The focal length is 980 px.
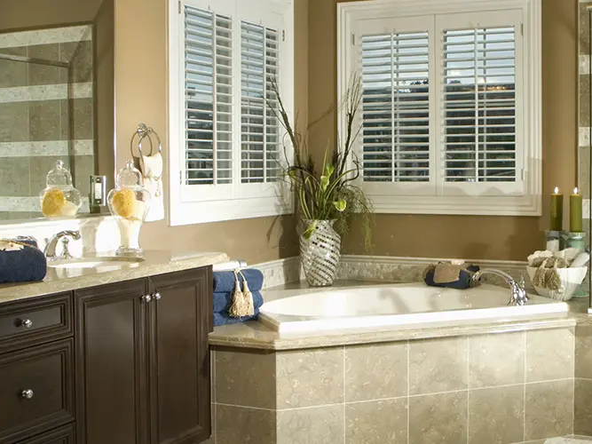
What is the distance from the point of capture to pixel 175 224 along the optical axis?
14.1 ft

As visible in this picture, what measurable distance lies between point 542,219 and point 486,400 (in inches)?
50.9

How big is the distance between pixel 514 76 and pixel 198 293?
85.8 inches

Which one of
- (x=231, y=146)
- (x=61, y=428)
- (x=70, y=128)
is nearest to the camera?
(x=61, y=428)

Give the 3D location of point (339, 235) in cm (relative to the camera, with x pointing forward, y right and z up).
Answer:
(528, 23, -7)

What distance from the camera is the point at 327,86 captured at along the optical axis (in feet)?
17.6

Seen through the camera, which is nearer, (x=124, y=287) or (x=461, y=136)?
(x=124, y=287)

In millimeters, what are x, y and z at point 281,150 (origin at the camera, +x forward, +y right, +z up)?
(5175, -74, 376)

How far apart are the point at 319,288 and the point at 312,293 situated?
248 millimetres

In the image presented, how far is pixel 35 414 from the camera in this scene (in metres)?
2.92

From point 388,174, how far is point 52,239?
7.60 ft

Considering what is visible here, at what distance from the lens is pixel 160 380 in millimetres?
3489

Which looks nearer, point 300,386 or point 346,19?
point 300,386

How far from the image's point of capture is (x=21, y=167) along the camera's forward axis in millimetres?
3428

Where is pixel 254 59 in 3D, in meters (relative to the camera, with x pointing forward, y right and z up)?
(4.88, -0.21, 0.80)

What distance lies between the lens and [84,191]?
147 inches

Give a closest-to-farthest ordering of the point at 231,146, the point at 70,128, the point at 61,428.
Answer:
the point at 61,428 < the point at 70,128 < the point at 231,146

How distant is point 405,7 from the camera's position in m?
5.18

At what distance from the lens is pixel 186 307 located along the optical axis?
3.64 metres

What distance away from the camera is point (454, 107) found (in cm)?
508

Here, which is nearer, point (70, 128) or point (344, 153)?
point (70, 128)

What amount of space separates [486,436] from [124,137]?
1.91 meters

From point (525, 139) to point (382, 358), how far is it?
1.66m
